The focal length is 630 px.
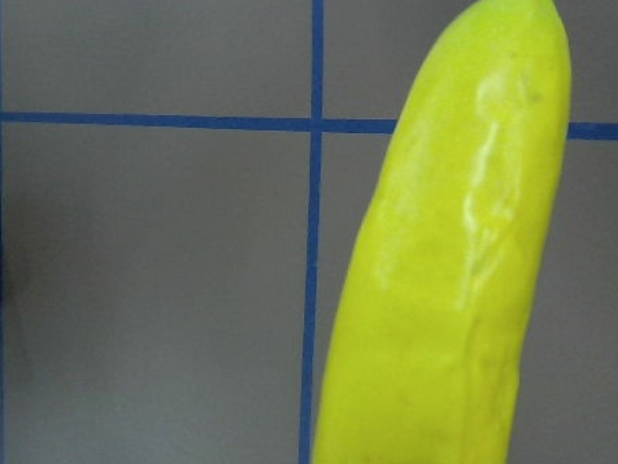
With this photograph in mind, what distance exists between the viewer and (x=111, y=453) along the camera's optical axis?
24.89 inches

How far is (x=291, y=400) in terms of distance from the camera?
0.506m

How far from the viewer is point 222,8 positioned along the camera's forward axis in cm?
50.9

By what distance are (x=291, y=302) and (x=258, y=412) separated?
0.328 feet

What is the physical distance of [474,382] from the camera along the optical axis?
0.396 feet

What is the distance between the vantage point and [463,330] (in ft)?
0.394

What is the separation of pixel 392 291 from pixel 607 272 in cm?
28.9

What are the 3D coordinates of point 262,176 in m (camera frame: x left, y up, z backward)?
(0.037, 0.044, -0.502)

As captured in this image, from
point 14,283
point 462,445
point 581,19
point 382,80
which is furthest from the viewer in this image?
point 14,283

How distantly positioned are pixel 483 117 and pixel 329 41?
350mm

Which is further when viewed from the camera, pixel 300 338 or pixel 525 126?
pixel 300 338

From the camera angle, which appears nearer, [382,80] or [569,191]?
[569,191]

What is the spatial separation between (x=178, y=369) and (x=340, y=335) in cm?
46.3

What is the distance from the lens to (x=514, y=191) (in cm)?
12.5

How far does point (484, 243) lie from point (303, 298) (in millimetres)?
374

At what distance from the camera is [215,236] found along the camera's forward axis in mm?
535

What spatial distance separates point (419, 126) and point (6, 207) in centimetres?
65.7

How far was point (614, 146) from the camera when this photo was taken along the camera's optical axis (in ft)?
1.173

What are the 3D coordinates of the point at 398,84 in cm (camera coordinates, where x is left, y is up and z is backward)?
(-6.1, 10.2, -43.0)

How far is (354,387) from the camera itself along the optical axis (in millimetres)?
130

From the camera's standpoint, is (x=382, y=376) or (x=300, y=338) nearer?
(x=382, y=376)

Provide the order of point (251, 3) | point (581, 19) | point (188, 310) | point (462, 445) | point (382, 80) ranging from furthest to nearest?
point (188, 310) → point (251, 3) → point (382, 80) → point (581, 19) → point (462, 445)

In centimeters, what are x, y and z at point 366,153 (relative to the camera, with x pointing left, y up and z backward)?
(-4.1, 5.6, -44.8)
